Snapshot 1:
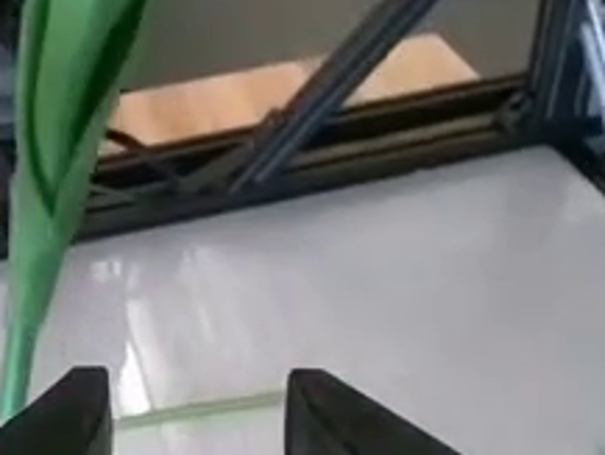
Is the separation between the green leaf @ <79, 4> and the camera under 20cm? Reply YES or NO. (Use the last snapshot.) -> YES
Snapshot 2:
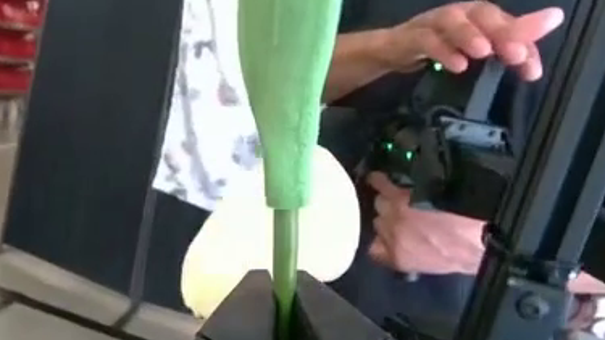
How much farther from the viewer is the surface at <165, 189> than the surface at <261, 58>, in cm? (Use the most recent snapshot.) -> 208.6cm
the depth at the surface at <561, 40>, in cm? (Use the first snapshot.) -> 62.9cm
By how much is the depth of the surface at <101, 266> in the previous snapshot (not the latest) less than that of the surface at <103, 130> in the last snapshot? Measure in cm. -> 163.7cm
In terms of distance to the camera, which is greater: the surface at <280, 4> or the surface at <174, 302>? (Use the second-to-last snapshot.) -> the surface at <280, 4>
